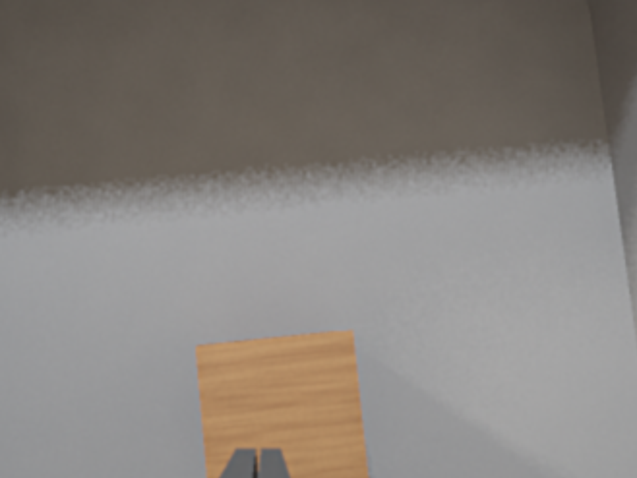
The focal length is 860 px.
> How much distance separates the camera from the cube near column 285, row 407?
About 17.9 cm.
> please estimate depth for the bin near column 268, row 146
About 21.9 cm.
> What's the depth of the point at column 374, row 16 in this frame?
About 22.6 cm.
